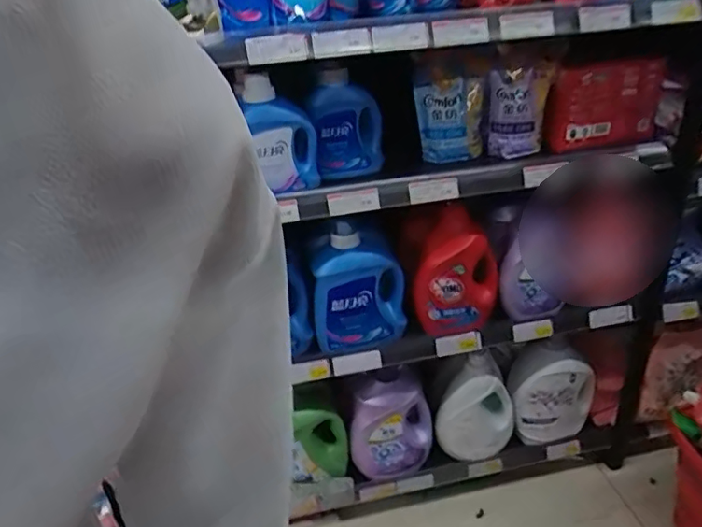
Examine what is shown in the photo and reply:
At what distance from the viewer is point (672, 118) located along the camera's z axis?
1205mm

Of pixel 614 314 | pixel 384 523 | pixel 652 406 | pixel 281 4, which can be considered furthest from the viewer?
pixel 384 523

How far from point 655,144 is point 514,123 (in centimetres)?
34.4

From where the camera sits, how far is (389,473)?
1387 millimetres

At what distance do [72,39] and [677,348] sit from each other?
1.51 meters

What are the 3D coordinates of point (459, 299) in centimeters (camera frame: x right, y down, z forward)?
(23.5, 7.8, 121.8)

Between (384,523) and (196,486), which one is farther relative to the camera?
(384,523)

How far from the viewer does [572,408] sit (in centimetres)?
143.0

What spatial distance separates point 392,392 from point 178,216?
1155mm

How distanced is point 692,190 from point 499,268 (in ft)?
1.39

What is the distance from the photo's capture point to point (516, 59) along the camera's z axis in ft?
3.74

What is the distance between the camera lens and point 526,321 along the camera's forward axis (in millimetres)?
1298

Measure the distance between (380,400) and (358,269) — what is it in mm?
348

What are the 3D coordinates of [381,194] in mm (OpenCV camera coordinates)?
(56, -126, 1032)

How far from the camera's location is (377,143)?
1.09 metres

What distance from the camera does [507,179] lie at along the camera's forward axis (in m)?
1.15

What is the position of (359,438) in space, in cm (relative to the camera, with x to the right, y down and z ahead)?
(2.1, 41.8, 134.5)

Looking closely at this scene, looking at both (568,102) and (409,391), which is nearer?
(568,102)

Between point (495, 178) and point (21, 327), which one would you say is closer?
point (21, 327)

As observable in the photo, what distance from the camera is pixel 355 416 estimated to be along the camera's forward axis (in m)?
1.32

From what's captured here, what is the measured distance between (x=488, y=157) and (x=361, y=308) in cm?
41.4

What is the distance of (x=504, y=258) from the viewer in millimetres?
1207

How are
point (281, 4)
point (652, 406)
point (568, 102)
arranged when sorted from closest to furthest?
point (281, 4) < point (568, 102) < point (652, 406)
